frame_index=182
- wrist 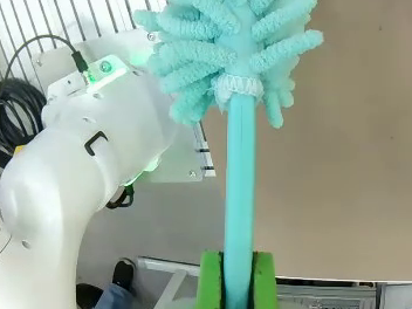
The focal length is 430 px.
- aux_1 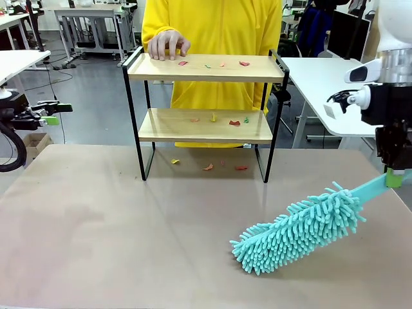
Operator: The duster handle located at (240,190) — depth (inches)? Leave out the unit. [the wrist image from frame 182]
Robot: 5.3
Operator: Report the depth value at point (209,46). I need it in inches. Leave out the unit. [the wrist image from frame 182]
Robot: 5.4
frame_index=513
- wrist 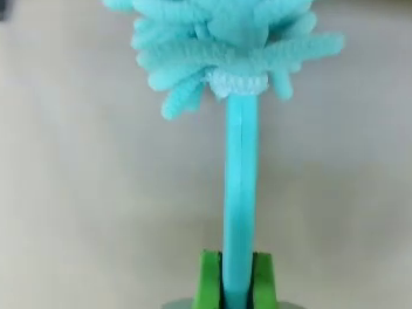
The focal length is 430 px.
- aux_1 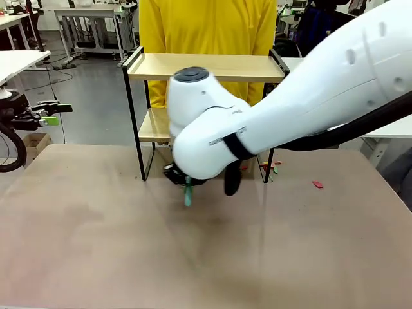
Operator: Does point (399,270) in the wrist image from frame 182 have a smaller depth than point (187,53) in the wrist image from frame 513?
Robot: no
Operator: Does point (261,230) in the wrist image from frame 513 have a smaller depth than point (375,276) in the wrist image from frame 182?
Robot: yes
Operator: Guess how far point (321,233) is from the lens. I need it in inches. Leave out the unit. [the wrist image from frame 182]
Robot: 17.6
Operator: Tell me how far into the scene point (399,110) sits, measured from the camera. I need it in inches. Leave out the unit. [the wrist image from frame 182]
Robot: 13.4
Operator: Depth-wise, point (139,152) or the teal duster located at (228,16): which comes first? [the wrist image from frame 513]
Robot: teal duster located at (228,16)
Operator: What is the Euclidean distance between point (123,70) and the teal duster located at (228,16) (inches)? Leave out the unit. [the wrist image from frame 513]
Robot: 4.0
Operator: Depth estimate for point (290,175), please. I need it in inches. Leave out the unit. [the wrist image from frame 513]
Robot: 7.7
